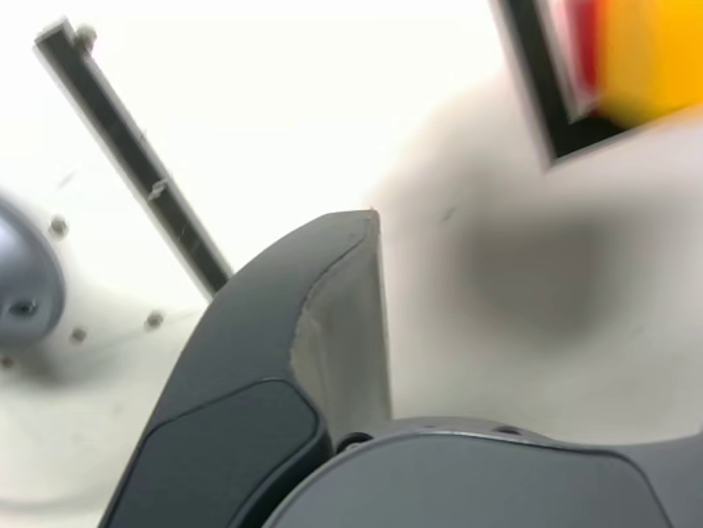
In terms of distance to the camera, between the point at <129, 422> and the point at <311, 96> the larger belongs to the point at <129, 422>.
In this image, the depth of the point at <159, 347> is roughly 31 centimetres.
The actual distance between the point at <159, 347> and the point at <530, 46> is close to 25 centimetres.
